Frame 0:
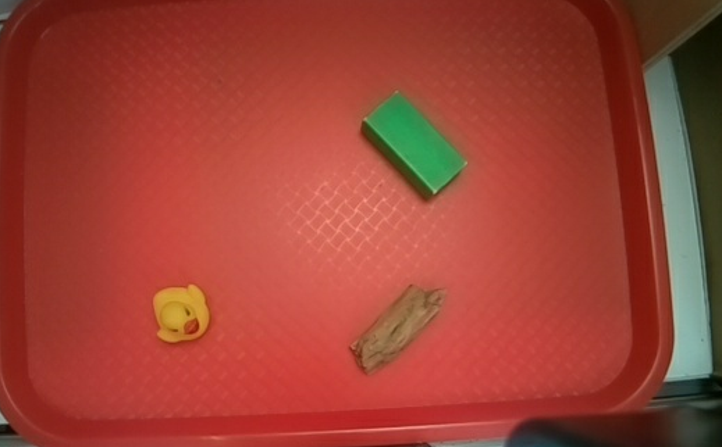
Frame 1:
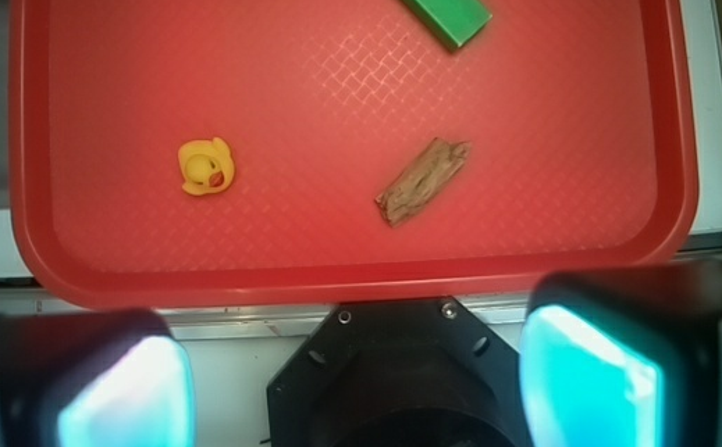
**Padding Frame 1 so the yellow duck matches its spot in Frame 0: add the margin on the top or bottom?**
top

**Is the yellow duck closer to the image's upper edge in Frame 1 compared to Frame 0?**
yes

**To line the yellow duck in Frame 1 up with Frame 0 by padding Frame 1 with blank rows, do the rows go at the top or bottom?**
top

